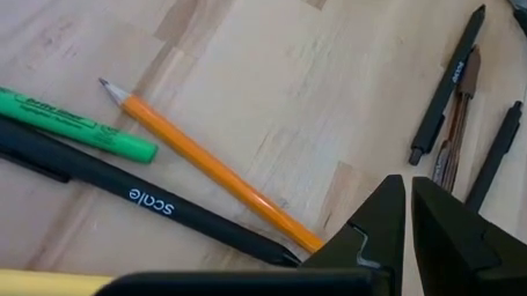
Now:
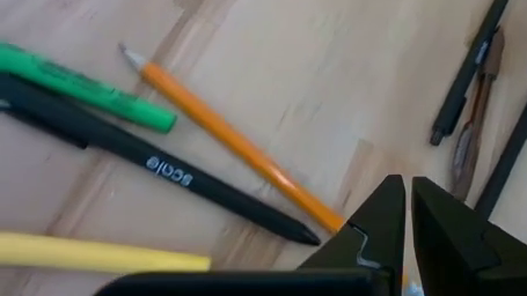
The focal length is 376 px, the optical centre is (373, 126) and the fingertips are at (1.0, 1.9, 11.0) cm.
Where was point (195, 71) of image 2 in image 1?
[175, 102]
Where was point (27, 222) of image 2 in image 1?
[8, 258]
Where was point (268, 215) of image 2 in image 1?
[249, 240]
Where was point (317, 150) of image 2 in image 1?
[297, 174]
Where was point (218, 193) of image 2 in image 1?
[199, 221]
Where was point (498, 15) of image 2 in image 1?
[474, 35]
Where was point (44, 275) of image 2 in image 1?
out of view
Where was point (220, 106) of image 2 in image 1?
[201, 136]
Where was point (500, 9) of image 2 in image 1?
[476, 29]
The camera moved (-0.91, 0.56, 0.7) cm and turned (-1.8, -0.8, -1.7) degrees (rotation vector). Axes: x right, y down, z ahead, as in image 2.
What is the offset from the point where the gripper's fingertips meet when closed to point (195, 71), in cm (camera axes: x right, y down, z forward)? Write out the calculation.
In image 1: (175, 102)
Lens distortion: small
With the camera's turn undone = (175, 102) rotated by (1.8, 0.8, 1.7) degrees = (182, 85)
Parallax in y = 85 - 71 = 14 px
Pixels from centre = 85 - 126 = -41 px
Depth = (focal length × move down - pixels from centre × move ahead) / parallax = (376 × 0.56 - (-41) × 0.7) / 14 = (210.56 - (-28.7)) / 14 = 239.26 / 14 = 17.1 cm
Right of the camera = (x - centre x) × depth / focal length = (195 - 373) × 17.1 / 376 = -8.1 cm
Down from the camera = (y - centre y) × depth / focal length = (71 - 126) × 17.1 / 376 = -2.5 cm
Offset = (right, down, depth) - fingertips = (-8.1, -2.5, 17.1) - (1.0, 1.9, 11.0) = (-9.1, -4.4, 6.1) cm
Is that point where the fingertips would close? no
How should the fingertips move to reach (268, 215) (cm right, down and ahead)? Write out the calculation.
In image 1: (249, 240)
Lens distortion: small
With the camera's turn undone = (249, 240) rotated by (1.8, 0.8, 1.7) degrees = (253, 223)
Parallax in x = 253 - 268 = -15 px
Pixels from centre = 253 - 373 = -120 px
Depth = (focal length × move right - pixels from centre × move ahead) / parallax = (376 × (-0.91) - (-120) × 0.7) / (-15) = (-342.16 - (-84)) / (-15) = -258.16 / (-15) = 17.2 cm
Right of the camera = (x - centre x) × depth / focal length = (268 - 373) × 17.2 / 376 = -4.8 cm
Down from the camera = (y - centre y) × depth / focal length = (215 - 126) × 17.2 / 376 = 4.1 cm
Offset = (right, down, depth) - fingertips = (-4.8, 4.1, 17.2) - (1.0, 1.9, 11.0) = (-5.8, 2.2, 6.2) cm
Is that point where the fingertips would close? no
